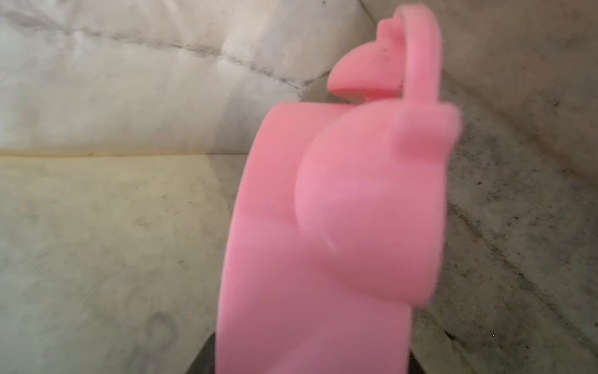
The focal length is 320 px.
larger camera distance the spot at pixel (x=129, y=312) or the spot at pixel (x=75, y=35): the spot at pixel (x=129, y=312)
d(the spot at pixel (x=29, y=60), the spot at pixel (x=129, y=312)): 81 mm
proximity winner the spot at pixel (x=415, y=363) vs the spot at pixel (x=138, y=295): the spot at pixel (x=415, y=363)
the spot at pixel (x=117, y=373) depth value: 109 mm
